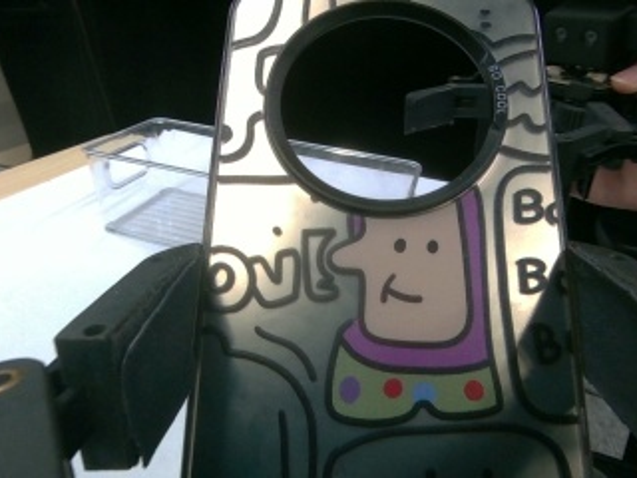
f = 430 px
[request] what's the real distance the spot at pixel 98,439 to the spot at pixel 88,136
[reply] 58.8 inches
[request] what's the real distance the spot at pixel 534,321 to the spot at pixel 363,367
[reply] 1.3 inches
[request] what's the real distance the spot at pixel 436,287 to the spot at pixel 494,249
[reply] 0.6 inches
[request] Which object has the greater depth, the spot at pixel 88,136 or the spot at pixel 436,287?
[reply] the spot at pixel 88,136
